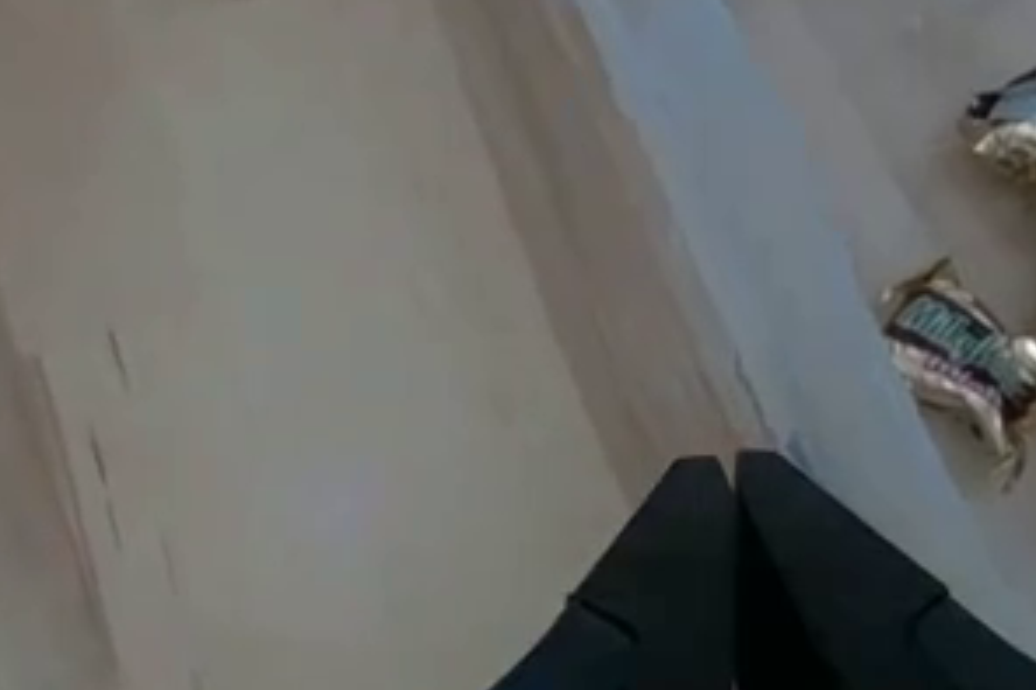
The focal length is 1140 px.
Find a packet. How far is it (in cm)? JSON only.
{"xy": [981, 373], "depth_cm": 24.4}
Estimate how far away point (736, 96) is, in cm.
26.8
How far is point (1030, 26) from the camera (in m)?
0.275
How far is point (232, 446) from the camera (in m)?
0.245
